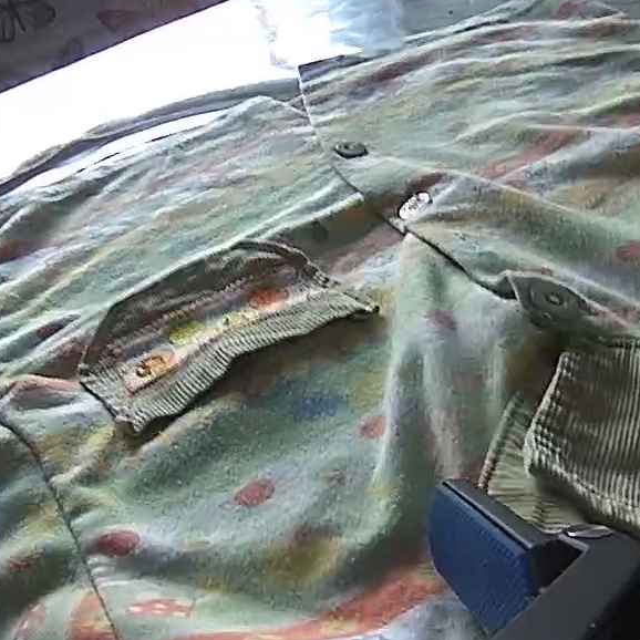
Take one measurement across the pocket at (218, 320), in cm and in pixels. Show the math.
Actual span ≈ 8.2 cm
Opposite edges: (87, 388), (318, 269)
Apparent span = √((318 - 87)² + (388 - 269)²) = 260 px
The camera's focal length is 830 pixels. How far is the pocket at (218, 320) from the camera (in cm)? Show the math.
Depth = focal length × actual span / apparent span = 830 × 8.2 / 260 = 26.2 cm
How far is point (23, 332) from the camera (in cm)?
28.4
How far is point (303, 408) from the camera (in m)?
0.20
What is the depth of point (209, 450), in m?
0.20
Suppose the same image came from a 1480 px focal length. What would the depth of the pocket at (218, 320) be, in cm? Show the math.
Depth = focal length × actual span / apparent span = 1480 × 8.2 / 260 = 46.7 cm
